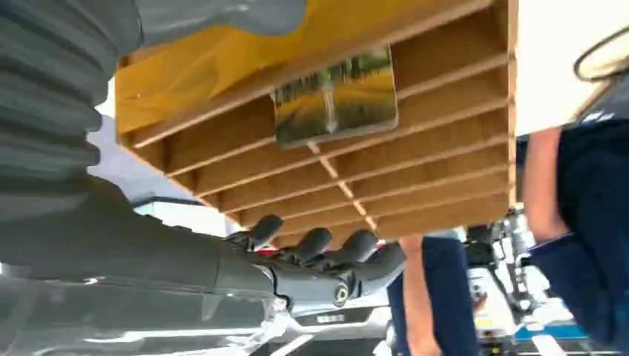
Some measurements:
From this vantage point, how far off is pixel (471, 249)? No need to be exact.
180 centimetres, roughly.
